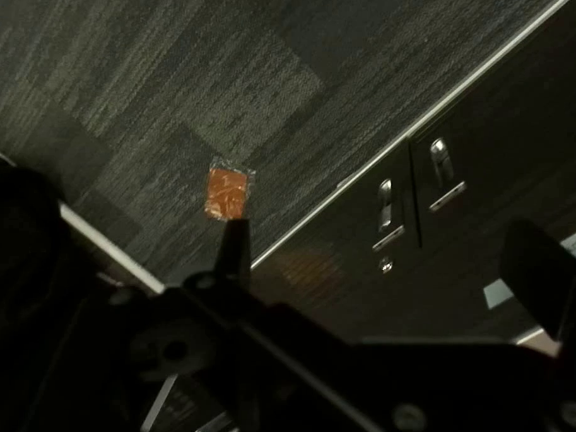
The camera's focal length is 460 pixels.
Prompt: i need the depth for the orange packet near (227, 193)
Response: 122.4 centimetres

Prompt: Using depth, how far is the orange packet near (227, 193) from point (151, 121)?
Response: 26.2 centimetres

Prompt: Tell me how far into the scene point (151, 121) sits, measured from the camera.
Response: 116.9 centimetres

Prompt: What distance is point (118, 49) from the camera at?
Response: 109.5 centimetres

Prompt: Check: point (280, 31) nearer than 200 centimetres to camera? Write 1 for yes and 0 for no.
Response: 1

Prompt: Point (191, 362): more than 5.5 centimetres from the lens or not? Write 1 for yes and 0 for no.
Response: 1

